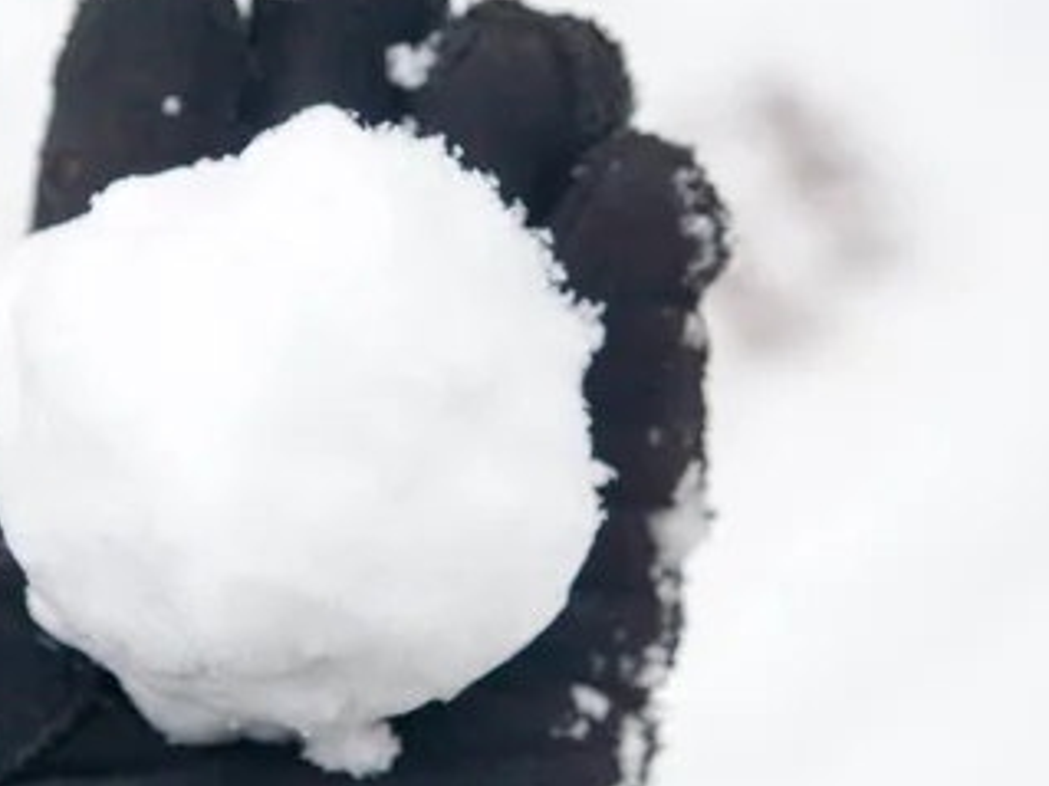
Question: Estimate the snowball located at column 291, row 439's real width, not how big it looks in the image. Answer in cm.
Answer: 7.8 cm

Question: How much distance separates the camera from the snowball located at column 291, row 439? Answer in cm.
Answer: 33.7 cm

